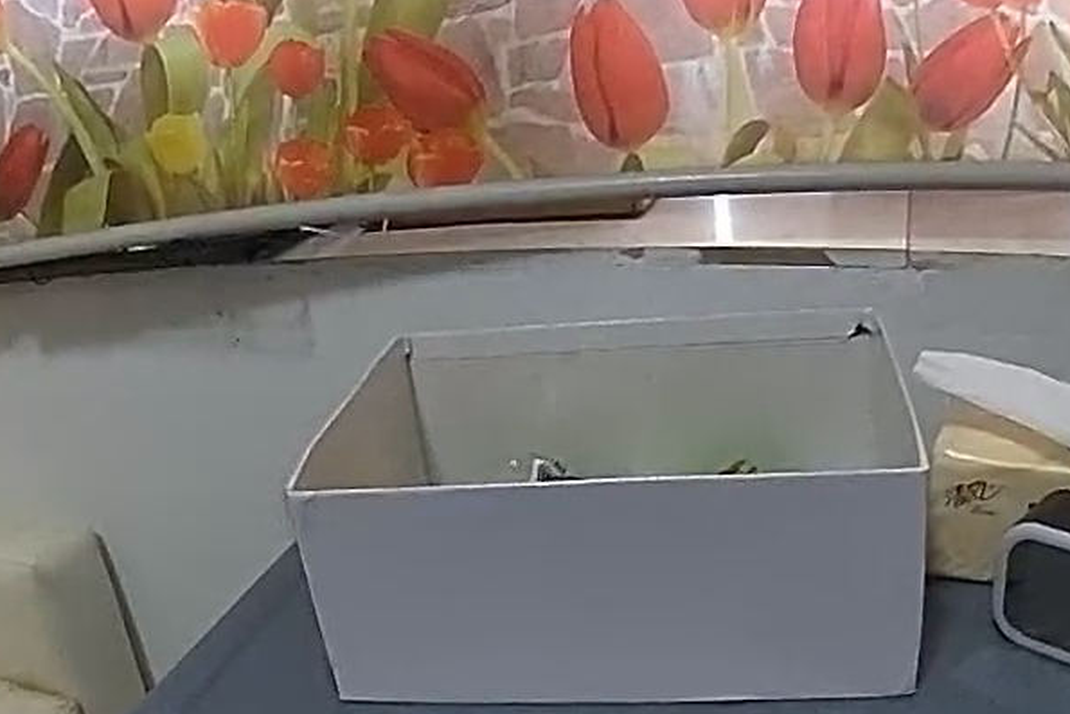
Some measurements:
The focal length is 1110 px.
If the tissue box at pixel x=995, y=472 were picked up and set down at the white box at pixel x=655, y=578, which way would it have moved across the image: left or right?
=> Left
Looking at this image, is the white box at pixel x=655, y=578 narrow enough for a gripper whose fingers open to 12 centimetres?
=> No
